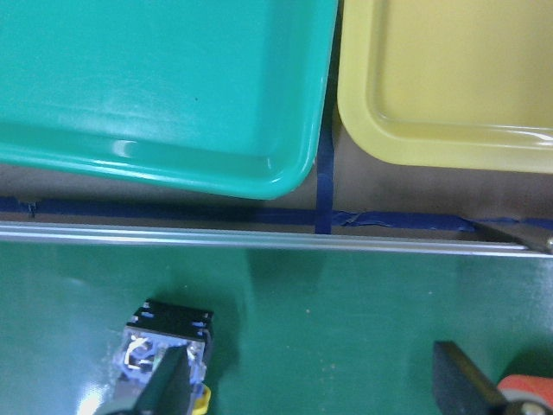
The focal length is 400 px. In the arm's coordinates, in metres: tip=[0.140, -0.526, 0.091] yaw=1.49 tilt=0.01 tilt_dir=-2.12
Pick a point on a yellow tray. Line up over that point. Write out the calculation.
Yellow tray: pixel (446, 82)
Where the gripper would land: (304, 324)
Error right in the picture: about 0.087 m
Error up in the picture: about 0.119 m
Picture right, in the arm's axes = (cos(yaw), sin(yaw)) = (cos(1.49), sin(1.49)) = (0.081, 0.997)
Picture up, in the arm's axes = (-sin(yaw), cos(yaw)) = (-0.997, 0.081)
Move = error right * picture right + error up * picture up = 0.087 * (0.081, 0.997) + 0.119 * (-0.997, 0.081) = (-0.112, 0.096) m
New position = tip + move = (0.140, -0.526) + (-0.112, 0.096) = (0.028, -0.430) m
Length of the move = sqrt((-0.112)^2 + 0.096^2) = 0.148 m
Lined up already (within 0.02 m)? 0.148 >= 0.02, so no
